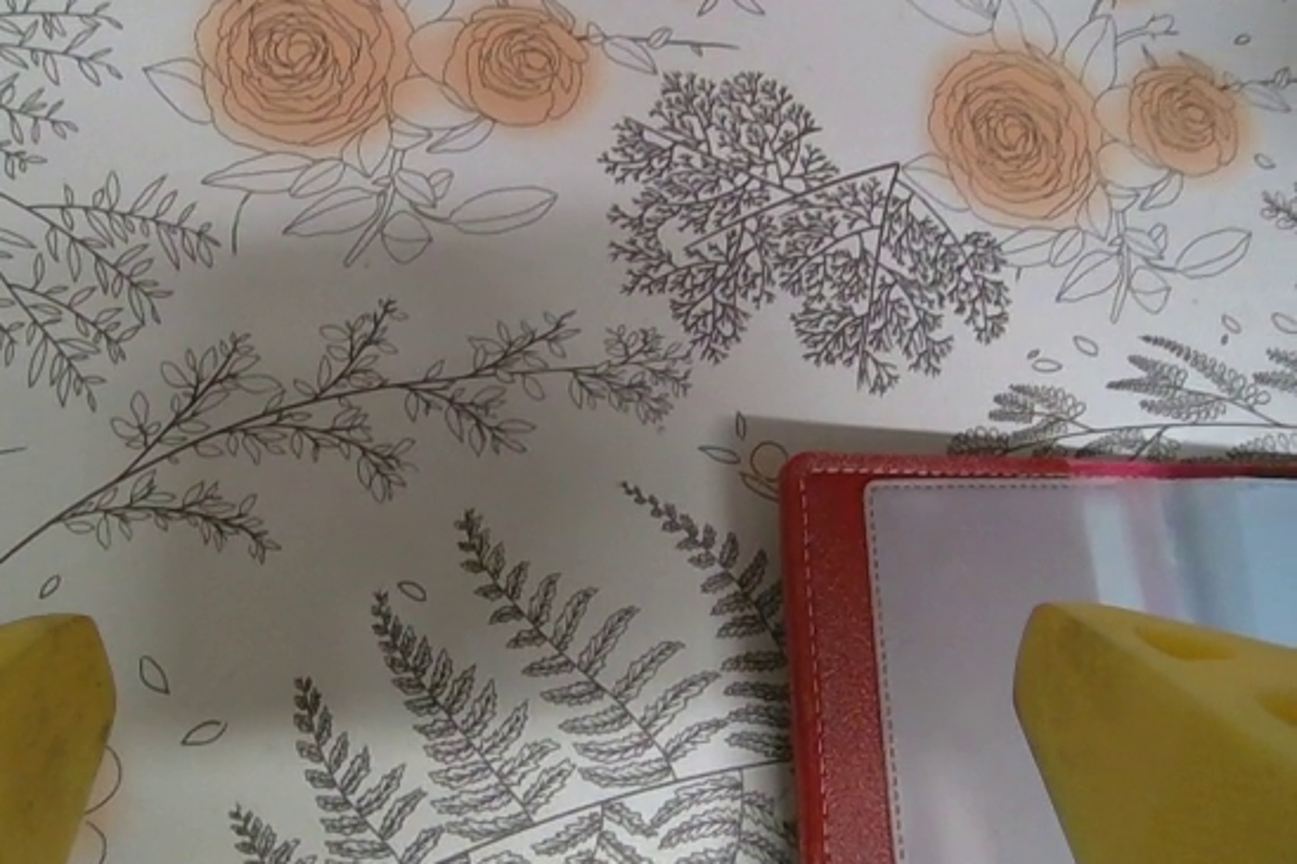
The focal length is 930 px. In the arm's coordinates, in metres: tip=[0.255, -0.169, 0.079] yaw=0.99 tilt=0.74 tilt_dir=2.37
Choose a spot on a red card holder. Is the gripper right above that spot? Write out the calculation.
Red card holder: pixel (827, 550)
Going straight down, the gripper lands at: (497, 620)
Error right in the picture ≈ 0.054 m
Error up in the picture ≈ 0.010 m
Picture right, in the arm's axes = (cos(yaw), sin(yaw)) = (cos(0.99), sin(0.99)) = (0.549, 0.836)
Picture up, in the arm's axes = (-sin(yaw), cos(yaw)) = (-0.836, 0.549)
Move = error right · picture right + error up · picture up = 0.054 · (0.549, 0.836) + 0.010 · (-0.836, 0.549) = (0.021, 0.051) m
New position = tip + move = (0.255, -0.169) + (0.021, 0.051) = (0.276, -0.118) m
Distance to move = √(0.021² + 0.051²) = 0.055 m
Lined up (within 0.02 m)? 0.055 ≥ 0.02, so no
